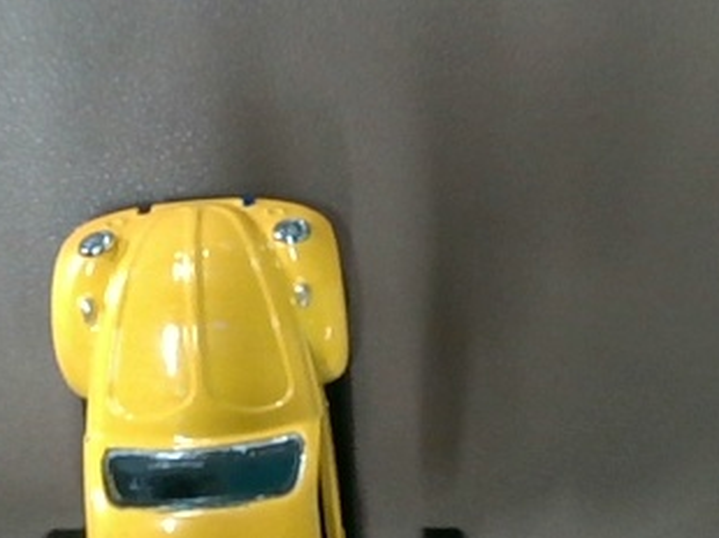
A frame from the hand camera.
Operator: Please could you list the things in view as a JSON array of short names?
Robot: ["yellow toy car", "grey-brown surface"]
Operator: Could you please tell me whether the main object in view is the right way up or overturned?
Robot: It is the right way up, with its roof side facing the camera.
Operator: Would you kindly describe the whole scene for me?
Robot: A shiny yellow toy car with a rounded hood and silver headlights sits on a plain grey-brown surface, seen from above. Its rear is cut off by the bottom edge of the photo. The rest of the surface is mostly empty, with soft shadows and small dark shapes at the bottom edge.
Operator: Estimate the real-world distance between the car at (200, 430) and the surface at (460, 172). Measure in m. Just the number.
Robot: 0.063
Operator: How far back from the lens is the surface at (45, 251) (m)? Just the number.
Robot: 0.152
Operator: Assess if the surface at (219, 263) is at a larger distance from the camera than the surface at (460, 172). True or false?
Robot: false
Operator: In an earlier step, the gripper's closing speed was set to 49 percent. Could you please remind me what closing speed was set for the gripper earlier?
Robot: The gripper's closing speed was set to 49 percent.
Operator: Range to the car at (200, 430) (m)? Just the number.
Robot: 0.130
